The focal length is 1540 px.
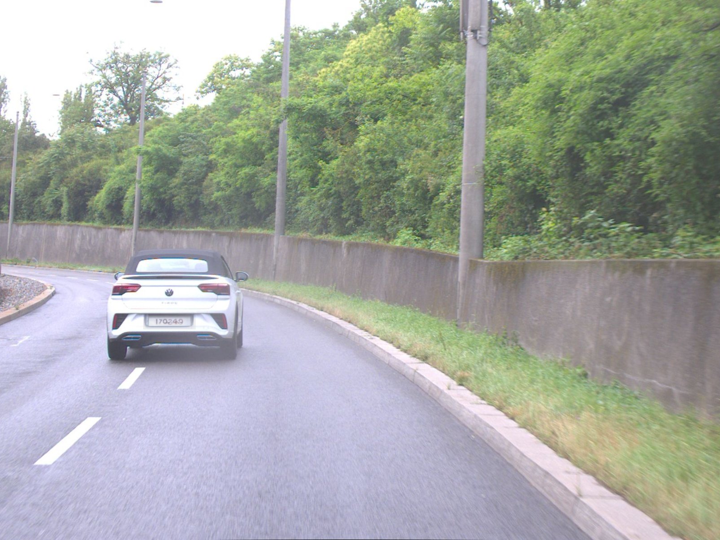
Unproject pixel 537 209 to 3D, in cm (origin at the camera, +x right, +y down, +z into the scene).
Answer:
(289, -97, 2505)

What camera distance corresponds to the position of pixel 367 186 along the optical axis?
47.4 m

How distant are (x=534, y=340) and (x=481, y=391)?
3.84 m

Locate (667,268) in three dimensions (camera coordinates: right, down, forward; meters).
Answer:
(2.63, -0.01, 13.26)

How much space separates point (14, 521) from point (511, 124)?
2045cm

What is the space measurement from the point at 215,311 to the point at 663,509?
40.5ft

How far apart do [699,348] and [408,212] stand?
28001 mm

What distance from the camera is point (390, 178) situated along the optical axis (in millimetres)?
42137

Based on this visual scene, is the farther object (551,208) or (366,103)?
(366,103)

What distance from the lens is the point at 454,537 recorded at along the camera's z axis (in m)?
8.12

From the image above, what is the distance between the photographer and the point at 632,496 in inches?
342

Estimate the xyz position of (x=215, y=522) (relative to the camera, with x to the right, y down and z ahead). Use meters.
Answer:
(-0.80, 1.38, 8.51)

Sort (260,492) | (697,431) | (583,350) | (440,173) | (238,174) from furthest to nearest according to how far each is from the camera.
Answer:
(238,174) → (440,173) → (583,350) → (697,431) → (260,492)

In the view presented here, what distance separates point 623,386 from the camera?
46.6 feet

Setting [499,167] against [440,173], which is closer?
[499,167]

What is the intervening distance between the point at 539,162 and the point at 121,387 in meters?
9.91

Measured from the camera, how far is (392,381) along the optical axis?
17699mm

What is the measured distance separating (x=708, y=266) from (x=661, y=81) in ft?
18.4

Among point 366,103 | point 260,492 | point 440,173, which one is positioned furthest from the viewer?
point 366,103

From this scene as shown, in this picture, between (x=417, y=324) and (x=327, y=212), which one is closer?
(x=417, y=324)

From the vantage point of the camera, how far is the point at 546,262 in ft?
62.6

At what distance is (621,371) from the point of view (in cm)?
1468

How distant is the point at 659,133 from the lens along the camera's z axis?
16.6 meters
